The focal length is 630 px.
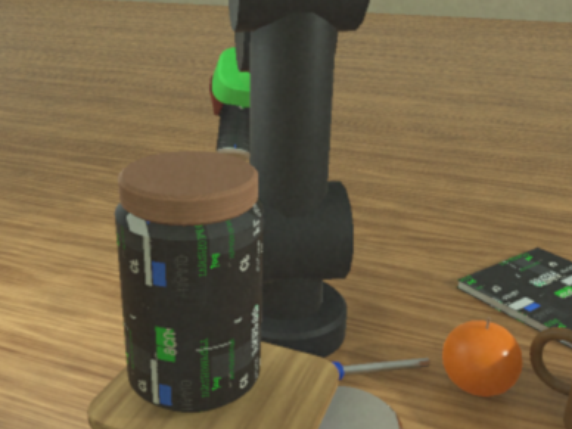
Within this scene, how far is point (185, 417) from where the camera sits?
325 mm

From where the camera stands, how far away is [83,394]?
524mm

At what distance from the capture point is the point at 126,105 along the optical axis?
1437mm

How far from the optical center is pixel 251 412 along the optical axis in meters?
0.332

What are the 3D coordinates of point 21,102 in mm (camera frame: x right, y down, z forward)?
(-620, -262, 1439)

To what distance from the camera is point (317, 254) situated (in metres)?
0.543

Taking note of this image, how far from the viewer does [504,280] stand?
2.339 ft

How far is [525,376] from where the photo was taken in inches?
22.61

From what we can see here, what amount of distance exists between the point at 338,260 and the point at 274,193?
0.266ft

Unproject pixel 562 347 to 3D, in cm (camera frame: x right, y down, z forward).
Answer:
(26.2, 12.6, 61.9)

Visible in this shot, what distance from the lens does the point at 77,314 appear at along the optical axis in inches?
24.95

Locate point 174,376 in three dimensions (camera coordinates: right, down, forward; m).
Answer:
(-0.056, 0.081, 0.312)

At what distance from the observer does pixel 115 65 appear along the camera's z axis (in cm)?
188.6

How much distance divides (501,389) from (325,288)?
0.187 meters
